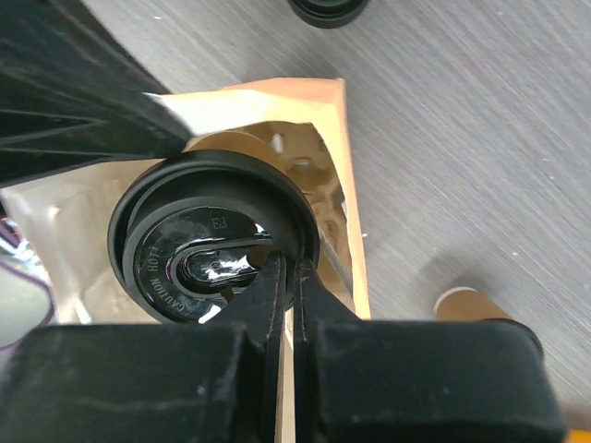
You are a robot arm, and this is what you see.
- i need the depth for the surface at 524,347
Tell me briefly.
- Depth: 3.4 cm.
- The surface at 219,223: more than 6 cm from the lens or not? Yes or no?
- Yes
- Not the pixel distance, the real one: how far is the surface at 307,230 from the surface at 550,110? Tell me briefly.
- Looks like 34.8 cm.
- i need the depth for the surface at 295,227
Tell me briefly.
- 14.4 cm, roughly.
- Estimate the camera's range to the surface at 567,312. Tell me briefly.
- Around 42.7 cm.
- how about the surface at 550,296, is it farther than 22 cm from the camera
Yes or no?
- Yes
- what is distance of the surface at 550,110 to the camera
Tell me briefly.
- Approximately 36.0 cm.
